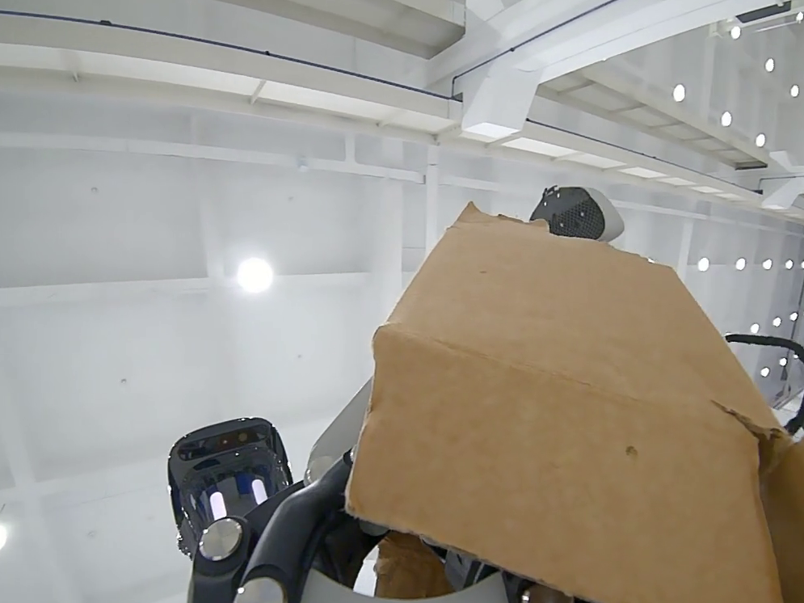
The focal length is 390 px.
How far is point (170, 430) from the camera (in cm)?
357.4
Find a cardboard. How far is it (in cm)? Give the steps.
Pixel: (563, 423)
Endpoints: (373, 346), (758, 476)
Apparent size = √((758 − 373)² + (476 − 346)²) = 406 px
Physical size ≈ 7.9 cm
Distance from the camera = focal length × physical size / apparent size = 390 × 7.9 / 406 = 7.6 cm
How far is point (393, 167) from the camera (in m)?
3.855
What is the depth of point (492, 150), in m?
4.161
